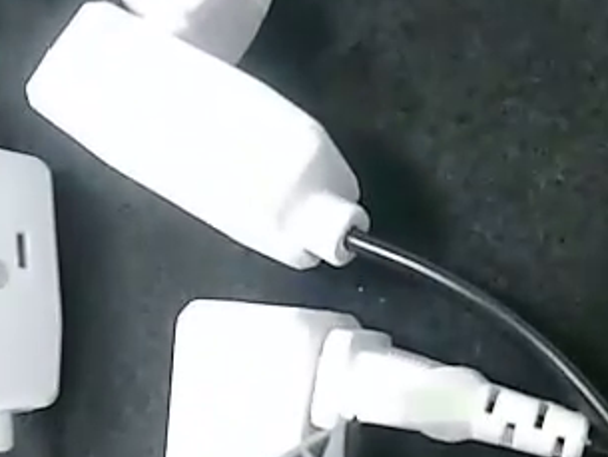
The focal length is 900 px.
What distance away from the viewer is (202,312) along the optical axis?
0.135 m

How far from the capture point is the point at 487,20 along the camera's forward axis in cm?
14.9

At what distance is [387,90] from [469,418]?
0.058 m

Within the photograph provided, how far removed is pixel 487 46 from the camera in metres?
0.148

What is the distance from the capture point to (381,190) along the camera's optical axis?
15.2 centimetres

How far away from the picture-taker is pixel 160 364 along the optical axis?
0.167 metres

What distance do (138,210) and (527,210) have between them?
75mm

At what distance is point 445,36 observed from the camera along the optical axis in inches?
5.96

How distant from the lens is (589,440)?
126mm

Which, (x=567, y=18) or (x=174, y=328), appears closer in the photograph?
(x=567, y=18)

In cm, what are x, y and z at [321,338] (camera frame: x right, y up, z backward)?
(0.3, -1.6, -13.3)

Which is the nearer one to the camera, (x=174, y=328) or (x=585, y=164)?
(x=585, y=164)

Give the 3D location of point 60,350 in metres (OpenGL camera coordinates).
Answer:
(-0.045, -0.023, -0.174)

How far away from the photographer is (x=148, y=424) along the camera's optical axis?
16.6cm

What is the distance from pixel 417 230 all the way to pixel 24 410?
0.079 meters

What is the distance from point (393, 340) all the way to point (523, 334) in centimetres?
2.3

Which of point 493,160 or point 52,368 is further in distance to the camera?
point 52,368
